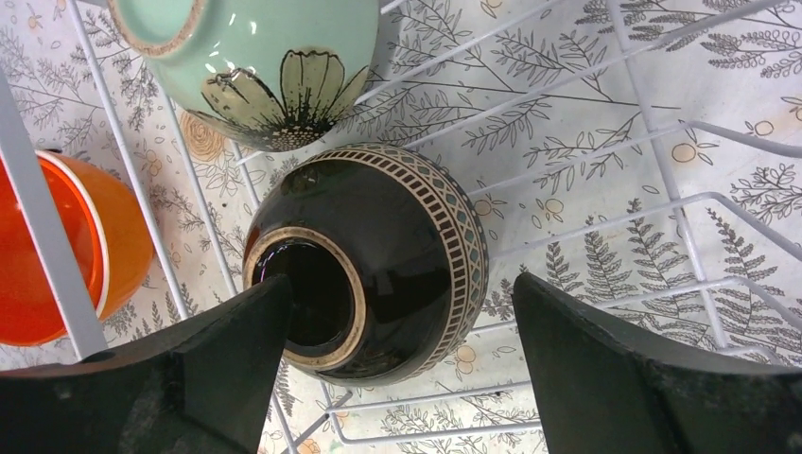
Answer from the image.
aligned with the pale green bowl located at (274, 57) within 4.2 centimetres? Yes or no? No
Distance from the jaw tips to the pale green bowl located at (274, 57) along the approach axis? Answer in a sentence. The remaining forward travel before the fingers are even with the pale green bowl located at (274, 57) is 7.0 centimetres.
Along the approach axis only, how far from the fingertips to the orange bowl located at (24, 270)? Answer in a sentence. Measured along the approach axis, the fingertips are short of the orange bowl located at (24, 270) by 6.8 centimetres.
